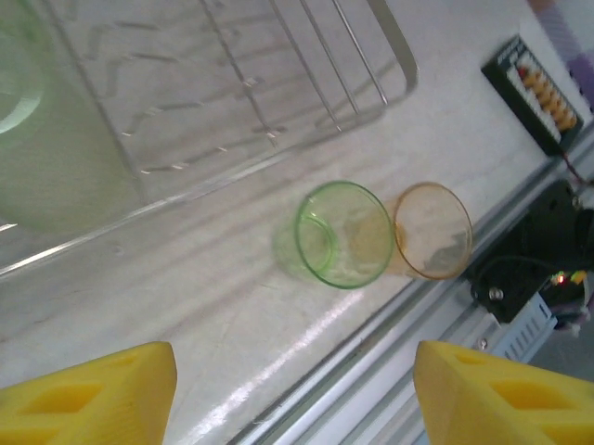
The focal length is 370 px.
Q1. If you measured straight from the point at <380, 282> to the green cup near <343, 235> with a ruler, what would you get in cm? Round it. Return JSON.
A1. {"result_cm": 6}

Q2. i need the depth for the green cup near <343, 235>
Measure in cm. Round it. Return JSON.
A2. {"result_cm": 33}

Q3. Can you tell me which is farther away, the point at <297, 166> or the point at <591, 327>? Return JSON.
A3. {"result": "point at <591, 327>"}

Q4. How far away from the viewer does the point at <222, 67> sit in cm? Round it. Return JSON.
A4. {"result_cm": 32}

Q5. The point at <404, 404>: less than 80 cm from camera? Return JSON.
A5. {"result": true}

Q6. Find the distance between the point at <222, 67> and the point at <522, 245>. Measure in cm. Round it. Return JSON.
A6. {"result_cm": 35}

